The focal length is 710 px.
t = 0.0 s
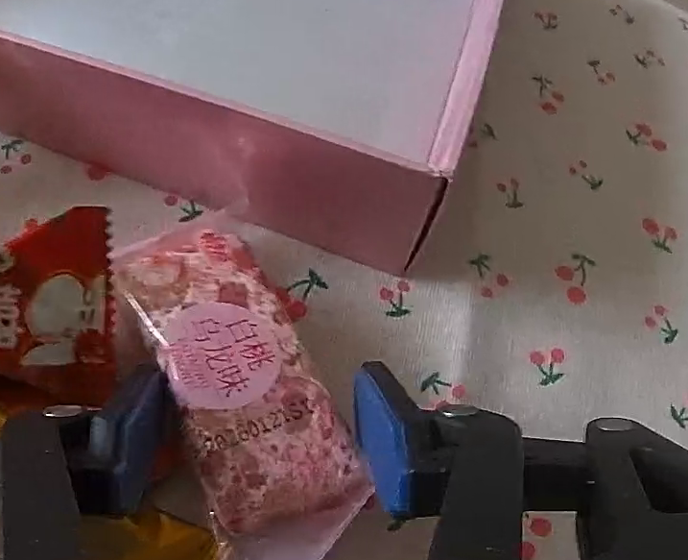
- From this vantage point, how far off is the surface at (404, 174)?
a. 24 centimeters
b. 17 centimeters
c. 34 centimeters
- b. 17 centimeters
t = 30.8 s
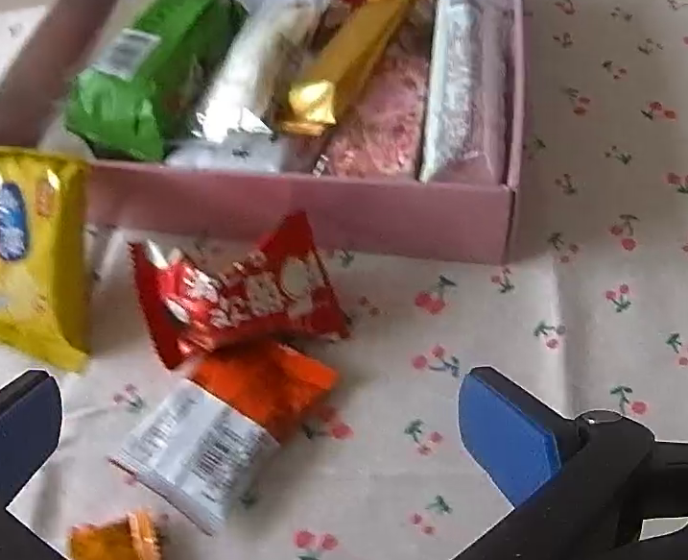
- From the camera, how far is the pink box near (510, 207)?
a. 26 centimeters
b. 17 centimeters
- a. 26 centimeters
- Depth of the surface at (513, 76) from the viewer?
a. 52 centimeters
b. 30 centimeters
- b. 30 centimeters
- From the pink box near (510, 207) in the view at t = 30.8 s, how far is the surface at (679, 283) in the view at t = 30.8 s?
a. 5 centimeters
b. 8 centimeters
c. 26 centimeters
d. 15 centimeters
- b. 8 centimeters
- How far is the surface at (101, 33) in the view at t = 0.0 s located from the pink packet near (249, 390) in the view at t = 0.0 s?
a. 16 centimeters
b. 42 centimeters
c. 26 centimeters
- a. 16 centimeters
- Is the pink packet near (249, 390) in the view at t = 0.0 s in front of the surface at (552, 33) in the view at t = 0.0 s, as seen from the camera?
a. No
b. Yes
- b. Yes
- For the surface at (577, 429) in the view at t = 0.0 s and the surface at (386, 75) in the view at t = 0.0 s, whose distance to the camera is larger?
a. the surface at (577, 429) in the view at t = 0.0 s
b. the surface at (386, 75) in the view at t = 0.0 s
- b. the surface at (386, 75) in the view at t = 0.0 s
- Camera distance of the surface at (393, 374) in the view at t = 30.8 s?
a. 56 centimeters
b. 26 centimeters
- b. 26 centimeters
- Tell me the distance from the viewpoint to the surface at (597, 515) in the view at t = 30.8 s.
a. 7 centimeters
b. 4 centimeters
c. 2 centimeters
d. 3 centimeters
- a. 7 centimeters
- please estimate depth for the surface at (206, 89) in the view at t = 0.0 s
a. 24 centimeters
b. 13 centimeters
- a. 24 centimeters
